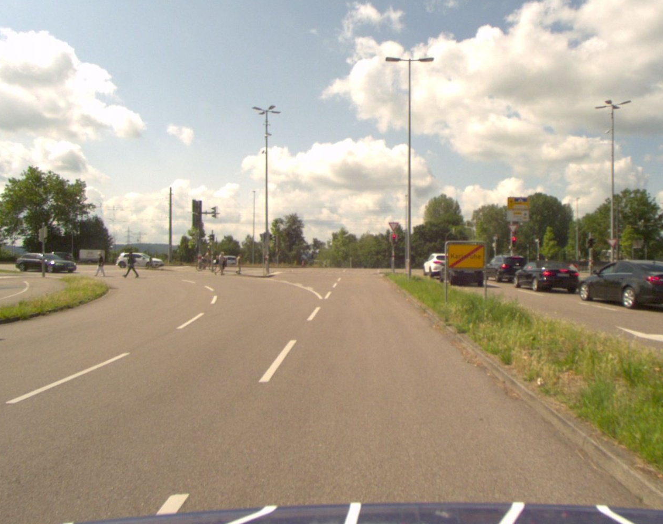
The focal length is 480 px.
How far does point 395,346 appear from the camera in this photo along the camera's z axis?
898 centimetres

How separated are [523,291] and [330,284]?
1019 cm

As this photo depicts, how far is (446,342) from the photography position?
29.8 ft

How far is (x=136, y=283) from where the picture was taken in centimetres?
2894

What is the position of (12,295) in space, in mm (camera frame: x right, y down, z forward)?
(-13205, 1423, 20796)

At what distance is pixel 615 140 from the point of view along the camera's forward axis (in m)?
38.0

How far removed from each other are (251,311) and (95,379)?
8237 millimetres

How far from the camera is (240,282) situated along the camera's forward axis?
29098mm

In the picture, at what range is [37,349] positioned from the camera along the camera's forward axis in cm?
1005

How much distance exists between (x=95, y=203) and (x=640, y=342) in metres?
85.9

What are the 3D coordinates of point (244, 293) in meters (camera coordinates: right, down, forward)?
(-3.87, 1.45, 22.19)

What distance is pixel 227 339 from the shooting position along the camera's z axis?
10.5 meters

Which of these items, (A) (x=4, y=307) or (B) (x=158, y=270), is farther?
(B) (x=158, y=270)

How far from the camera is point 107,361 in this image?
862 cm

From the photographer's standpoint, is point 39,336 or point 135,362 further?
point 39,336

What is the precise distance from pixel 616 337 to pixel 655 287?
15.8 ft

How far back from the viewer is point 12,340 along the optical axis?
11353mm

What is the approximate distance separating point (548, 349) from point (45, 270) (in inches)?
1319

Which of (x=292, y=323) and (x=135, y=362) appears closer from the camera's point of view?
(x=135, y=362)

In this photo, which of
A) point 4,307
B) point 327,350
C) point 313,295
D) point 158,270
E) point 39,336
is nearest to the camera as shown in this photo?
point 327,350

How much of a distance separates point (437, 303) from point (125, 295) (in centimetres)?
1488

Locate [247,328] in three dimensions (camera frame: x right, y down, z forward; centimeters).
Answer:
(-203, 165, 1205)

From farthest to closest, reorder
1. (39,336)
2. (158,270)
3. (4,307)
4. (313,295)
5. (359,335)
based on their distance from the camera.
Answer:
(158,270), (313,295), (4,307), (39,336), (359,335)
